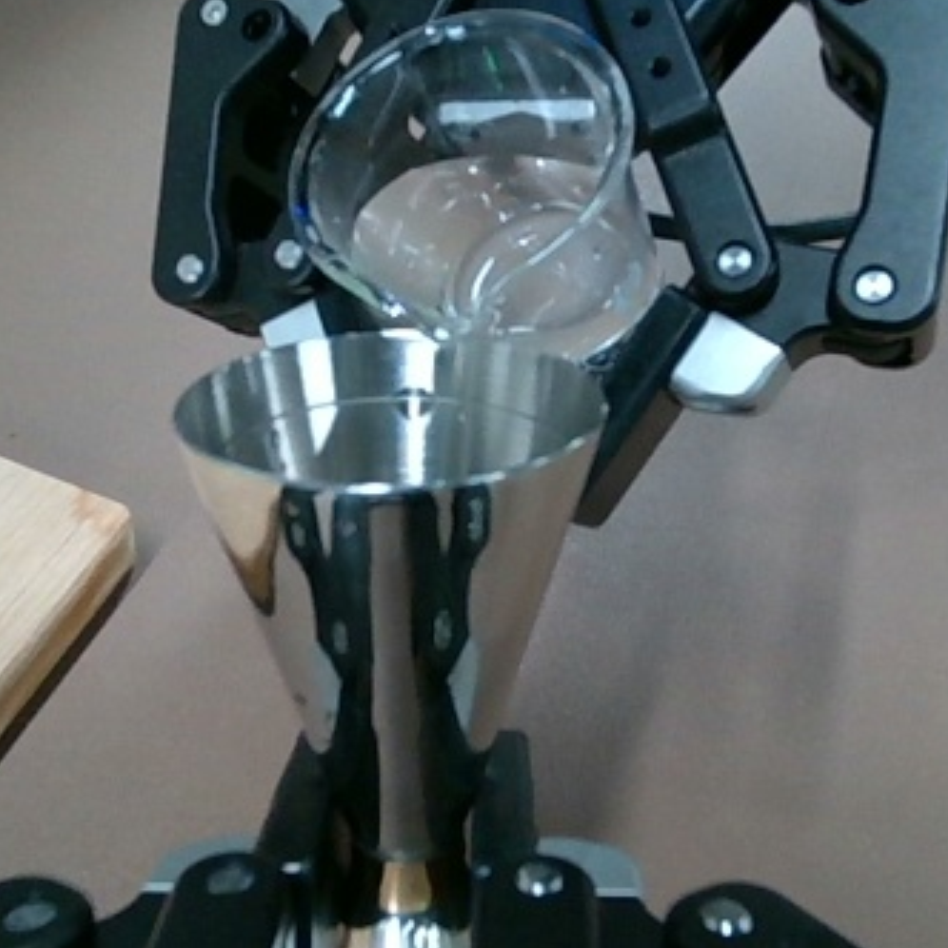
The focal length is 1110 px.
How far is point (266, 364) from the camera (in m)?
0.138
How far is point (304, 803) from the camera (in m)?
0.138
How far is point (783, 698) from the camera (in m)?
0.275
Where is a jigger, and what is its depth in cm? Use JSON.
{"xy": [366, 458], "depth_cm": 14.3}
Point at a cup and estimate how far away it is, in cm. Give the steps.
Location: (461, 192)
Opposite edges: (295, 222), (625, 169)
Size in the image = sqrt((625 - 295)^2 + (222 - 169)^2) = 334 px
True size ≈ 5.1 cm
Distance from the camera = focal length * true size / size in the image = 1110 * 5.1 / 334 = 16.9 cm
